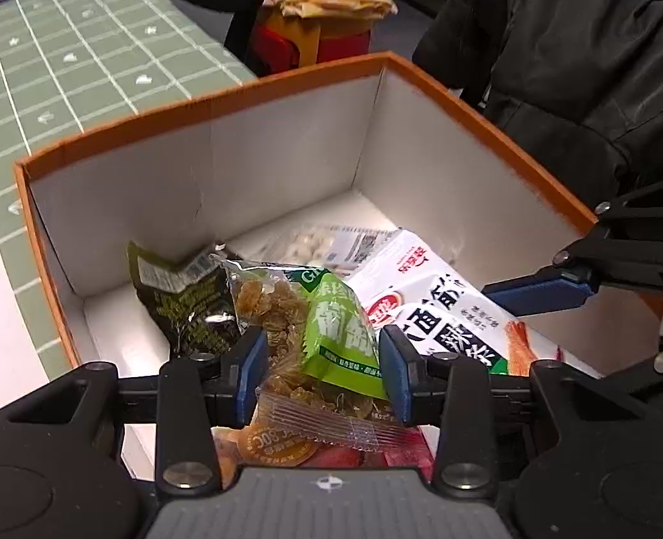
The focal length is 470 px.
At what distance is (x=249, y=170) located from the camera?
25.7 centimetres

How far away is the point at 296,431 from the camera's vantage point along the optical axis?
0.143m

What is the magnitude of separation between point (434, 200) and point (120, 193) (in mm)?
179

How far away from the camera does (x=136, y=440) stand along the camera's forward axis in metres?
0.213

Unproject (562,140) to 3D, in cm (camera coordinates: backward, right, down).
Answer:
(-53.4, 29.4, -15.7)

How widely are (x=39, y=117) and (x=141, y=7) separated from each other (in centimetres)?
23.0

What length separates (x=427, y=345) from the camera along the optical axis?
0.631ft

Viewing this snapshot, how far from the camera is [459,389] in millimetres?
90

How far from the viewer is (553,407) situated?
3.10 inches

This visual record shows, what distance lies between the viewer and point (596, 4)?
46.1 cm

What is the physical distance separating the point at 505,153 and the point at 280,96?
11.8cm

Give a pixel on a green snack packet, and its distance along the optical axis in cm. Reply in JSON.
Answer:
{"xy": [327, 327], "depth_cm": 13.6}

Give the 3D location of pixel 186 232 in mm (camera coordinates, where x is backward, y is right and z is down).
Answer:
(-263, -83, -21)

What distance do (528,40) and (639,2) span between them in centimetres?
18.0

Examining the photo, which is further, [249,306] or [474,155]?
[474,155]

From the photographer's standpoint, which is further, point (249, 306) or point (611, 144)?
point (611, 144)

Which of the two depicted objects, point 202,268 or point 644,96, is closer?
point 202,268

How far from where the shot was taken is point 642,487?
5.2cm
